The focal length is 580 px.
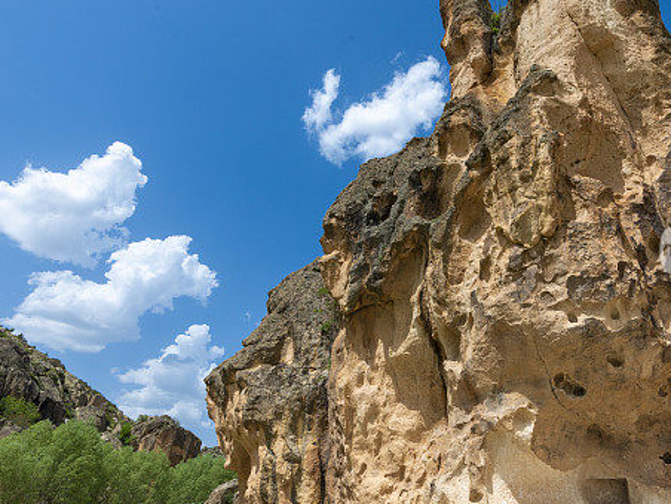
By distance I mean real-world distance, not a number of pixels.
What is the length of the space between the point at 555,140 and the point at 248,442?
14.2 meters

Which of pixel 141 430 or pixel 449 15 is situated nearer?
pixel 449 15

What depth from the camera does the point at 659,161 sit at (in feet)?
44.0

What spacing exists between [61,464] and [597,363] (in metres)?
40.4

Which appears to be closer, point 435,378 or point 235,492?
point 435,378

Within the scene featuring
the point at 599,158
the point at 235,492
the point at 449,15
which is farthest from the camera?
the point at 235,492

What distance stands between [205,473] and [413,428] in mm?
39363

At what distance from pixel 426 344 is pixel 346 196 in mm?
7292

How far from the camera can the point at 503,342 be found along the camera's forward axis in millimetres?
12132

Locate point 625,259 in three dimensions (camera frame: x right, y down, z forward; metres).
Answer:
(6.04, 0.15, 11.54)

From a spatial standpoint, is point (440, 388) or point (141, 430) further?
point (141, 430)

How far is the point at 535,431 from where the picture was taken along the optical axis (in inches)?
461

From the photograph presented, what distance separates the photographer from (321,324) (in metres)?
20.2

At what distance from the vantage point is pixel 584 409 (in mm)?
11696

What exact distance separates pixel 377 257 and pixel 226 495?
1851 cm

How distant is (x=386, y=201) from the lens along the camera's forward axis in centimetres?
1913

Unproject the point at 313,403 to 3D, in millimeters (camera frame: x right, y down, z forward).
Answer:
(-585, 4619, 17992)

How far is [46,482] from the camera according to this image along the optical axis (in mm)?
40230

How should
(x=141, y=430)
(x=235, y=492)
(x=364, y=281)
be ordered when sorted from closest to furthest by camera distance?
(x=364, y=281) < (x=235, y=492) < (x=141, y=430)

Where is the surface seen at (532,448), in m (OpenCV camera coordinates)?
(4.08, 4.04, 11.68)

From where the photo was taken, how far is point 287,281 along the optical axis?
25.8 metres

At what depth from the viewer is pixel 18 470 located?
3749cm

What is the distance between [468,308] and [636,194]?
4.72 m
